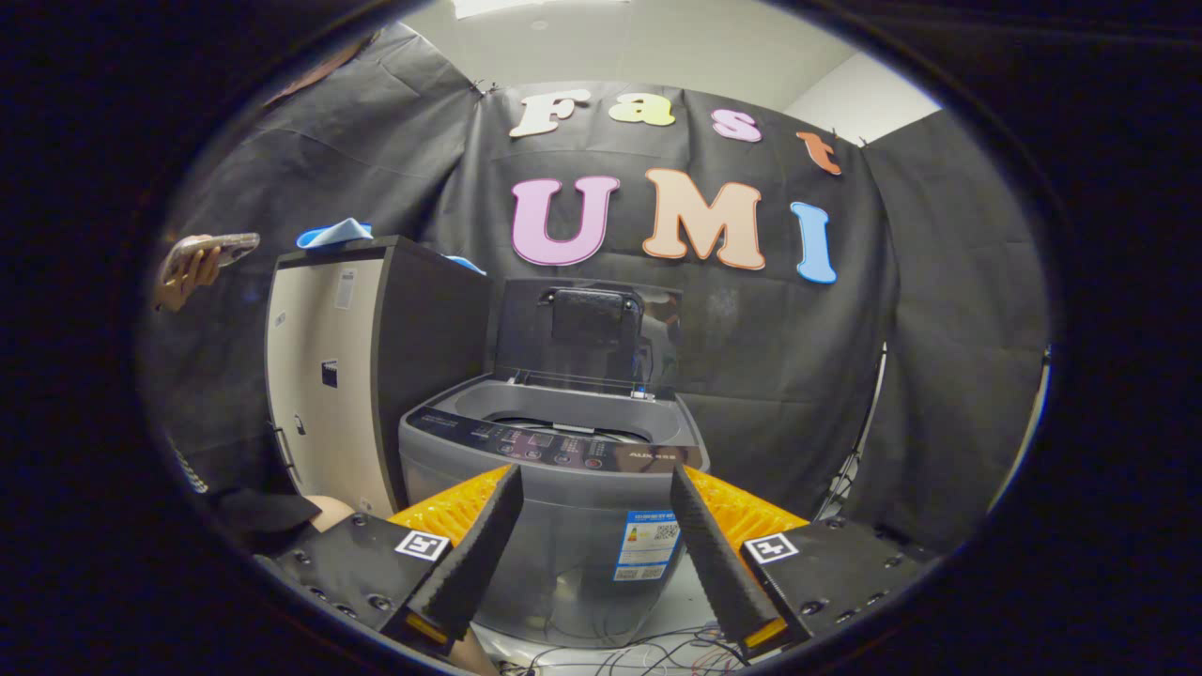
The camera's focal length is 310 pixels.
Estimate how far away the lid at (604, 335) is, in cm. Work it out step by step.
Physical size: about 33.8 cm
Endpoints: (500, 327), (678, 342)
Size in the image = sqrt((678 - 500)^2 + (342 - 327)^2) = 179 px
Distance = focal length * physical size / size in the image = 310 * 33.8 / 179 = 58.5 cm
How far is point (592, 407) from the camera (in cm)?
49.0
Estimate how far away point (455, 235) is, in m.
0.76
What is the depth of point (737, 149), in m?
0.70
